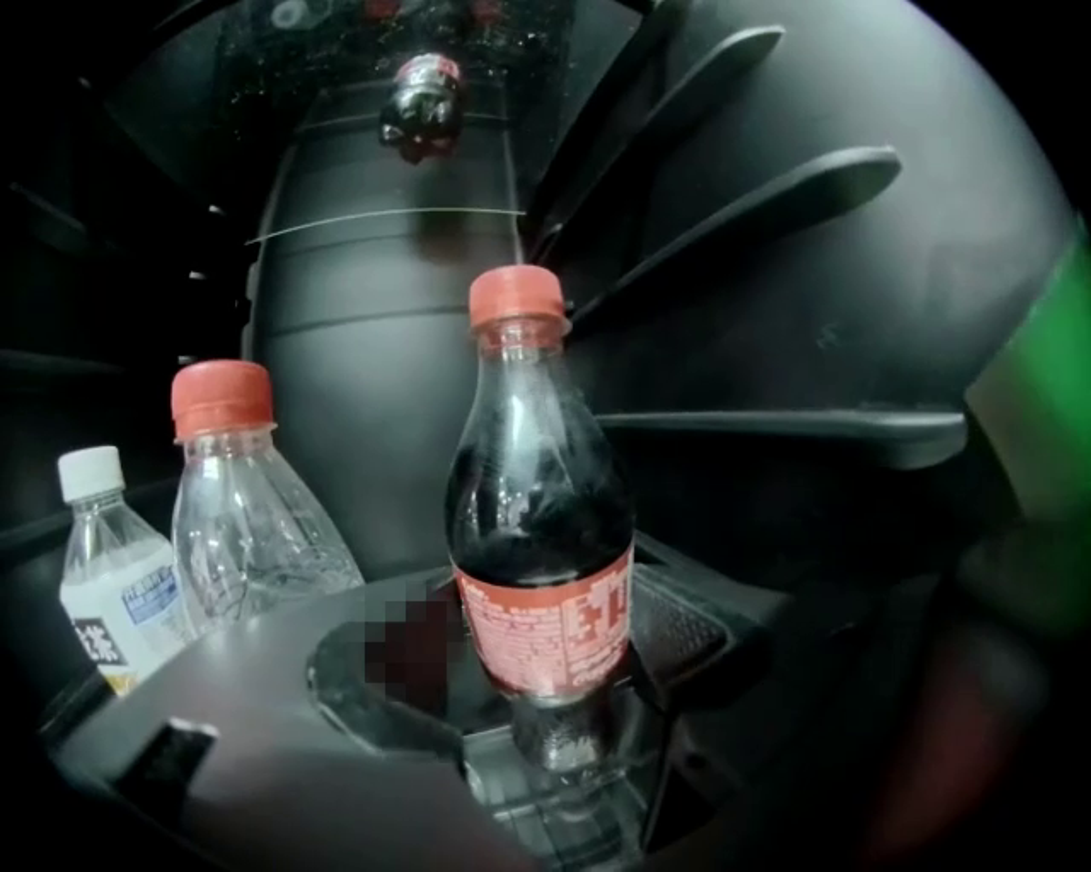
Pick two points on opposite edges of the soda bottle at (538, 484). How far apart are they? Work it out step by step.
Real size ≈ 5.3 cm
Opposite edges: (447, 508), (616, 465)
Apparent size = sqrt((616 - 447)^2 + (508 - 465)^2) = 174 px
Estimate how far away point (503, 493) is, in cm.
6.8
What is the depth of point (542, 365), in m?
0.077
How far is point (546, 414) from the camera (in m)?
0.074
